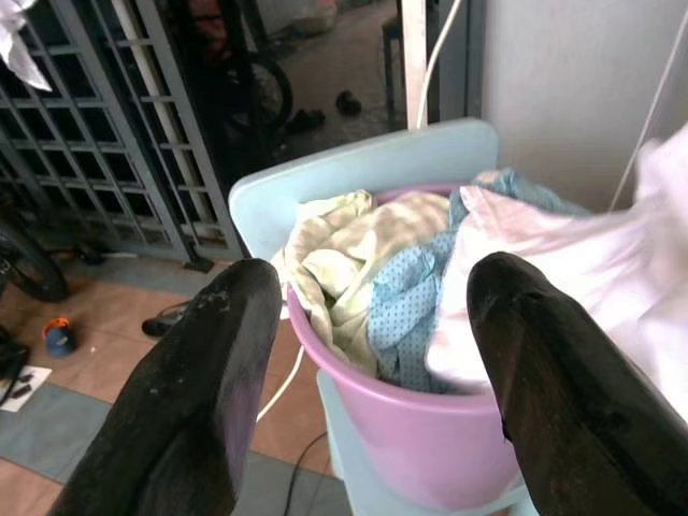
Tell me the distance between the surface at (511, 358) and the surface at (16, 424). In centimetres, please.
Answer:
136.2 centimetres
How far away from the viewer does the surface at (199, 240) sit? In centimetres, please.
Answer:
143.2 centimetres
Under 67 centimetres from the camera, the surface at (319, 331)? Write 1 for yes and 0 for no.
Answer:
1
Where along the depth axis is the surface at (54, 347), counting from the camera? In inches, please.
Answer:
47.5 inches
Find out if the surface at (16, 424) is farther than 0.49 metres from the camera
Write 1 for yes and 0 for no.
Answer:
1
